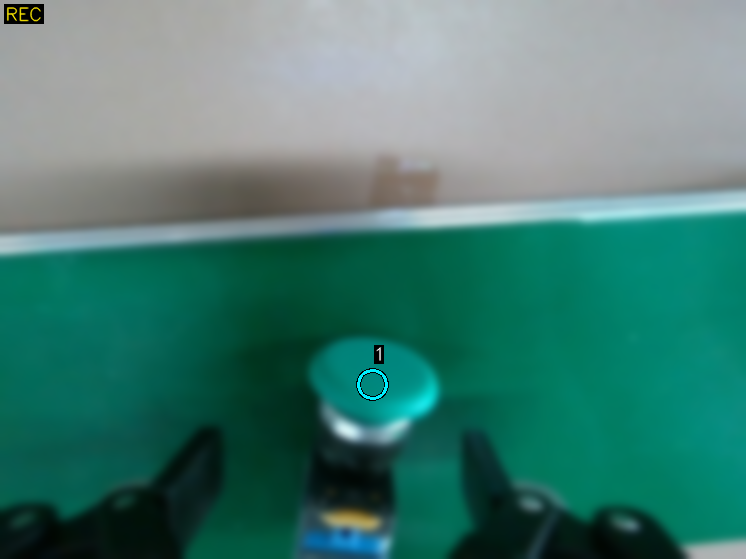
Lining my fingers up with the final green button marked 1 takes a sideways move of 0.4 inches to the right.
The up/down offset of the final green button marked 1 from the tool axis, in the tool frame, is 1.3 inches up.
